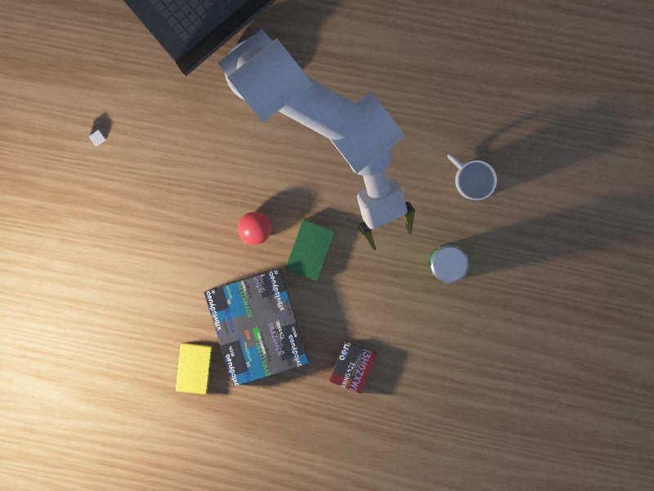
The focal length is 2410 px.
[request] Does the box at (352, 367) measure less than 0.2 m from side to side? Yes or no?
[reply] Yes
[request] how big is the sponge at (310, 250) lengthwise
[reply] 0.1 m
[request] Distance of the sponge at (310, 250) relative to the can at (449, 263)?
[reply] 0.3 m
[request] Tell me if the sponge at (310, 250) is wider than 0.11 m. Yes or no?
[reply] No
